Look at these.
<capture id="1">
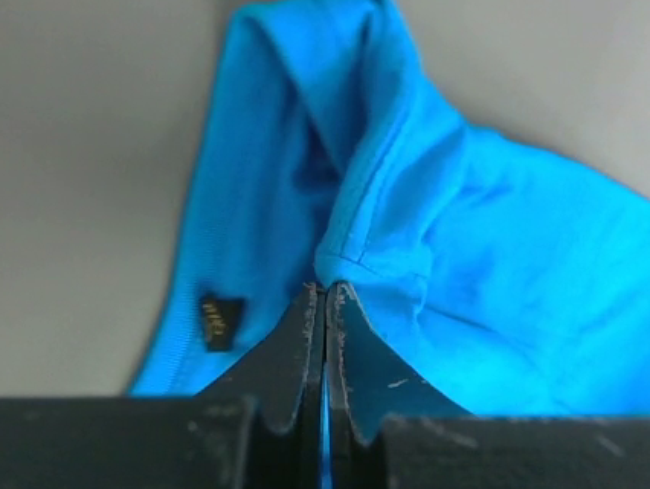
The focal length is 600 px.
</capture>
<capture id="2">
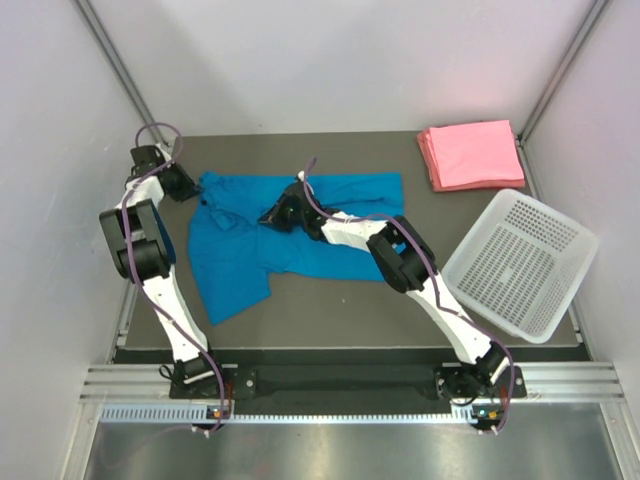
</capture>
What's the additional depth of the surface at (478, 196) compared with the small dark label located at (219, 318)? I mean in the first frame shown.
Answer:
approx. 45 mm
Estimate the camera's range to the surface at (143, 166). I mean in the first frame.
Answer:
approx. 163 mm
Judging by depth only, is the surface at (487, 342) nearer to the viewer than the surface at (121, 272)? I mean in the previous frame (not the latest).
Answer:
no
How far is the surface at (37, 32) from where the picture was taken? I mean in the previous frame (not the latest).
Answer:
approx. 142 mm
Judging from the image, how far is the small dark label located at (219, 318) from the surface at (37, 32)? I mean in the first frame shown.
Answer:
approx. 91 mm
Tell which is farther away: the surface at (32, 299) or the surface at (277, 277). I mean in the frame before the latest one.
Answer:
the surface at (277, 277)
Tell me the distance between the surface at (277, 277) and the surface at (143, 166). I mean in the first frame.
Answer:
approx. 52 mm
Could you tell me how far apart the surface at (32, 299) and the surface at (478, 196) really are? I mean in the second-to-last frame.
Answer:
approx. 154 mm
